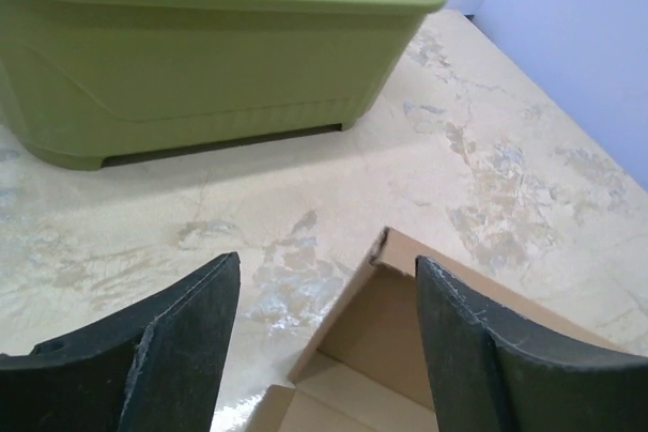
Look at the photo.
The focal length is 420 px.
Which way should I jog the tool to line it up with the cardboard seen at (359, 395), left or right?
right
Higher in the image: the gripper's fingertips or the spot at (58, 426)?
the gripper's fingertips
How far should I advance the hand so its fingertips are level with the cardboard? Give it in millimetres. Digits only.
8
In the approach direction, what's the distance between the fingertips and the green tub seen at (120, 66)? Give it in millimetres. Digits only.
147
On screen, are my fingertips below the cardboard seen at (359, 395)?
no
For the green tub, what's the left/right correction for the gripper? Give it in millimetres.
left: 131
